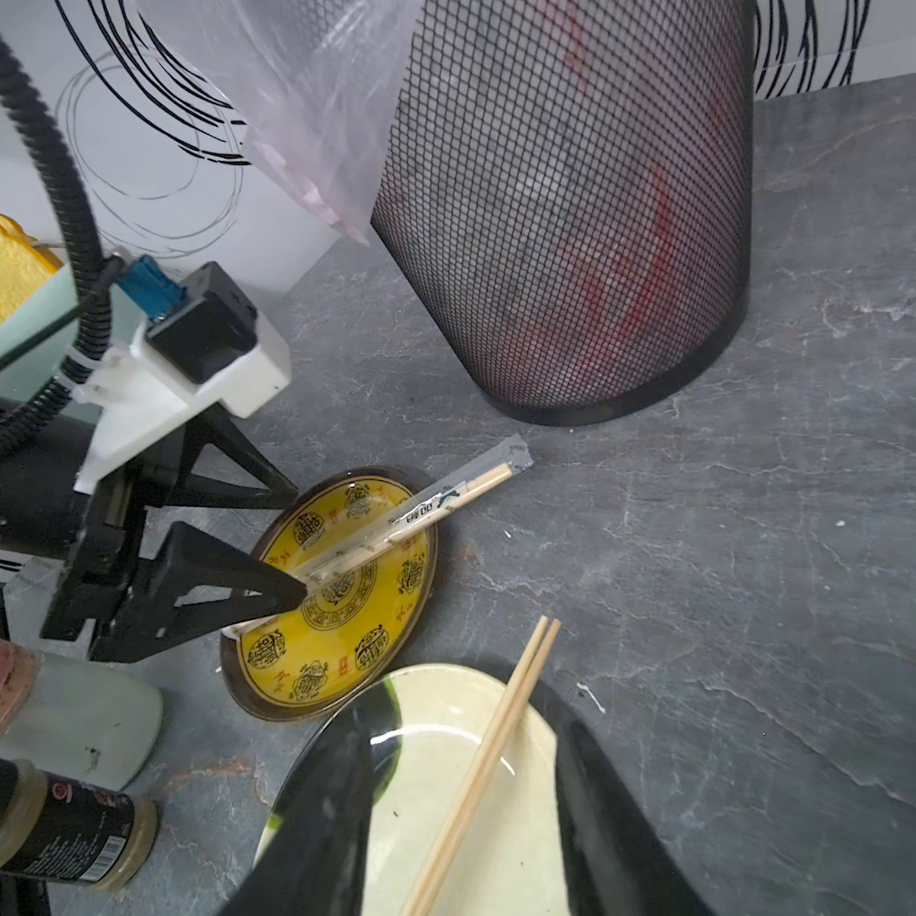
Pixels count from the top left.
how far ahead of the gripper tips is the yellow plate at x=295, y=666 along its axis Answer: 14.7 centimetres
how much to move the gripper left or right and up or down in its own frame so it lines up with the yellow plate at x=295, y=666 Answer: 9.6 centimetres to the left, then 14.1 centimetres down
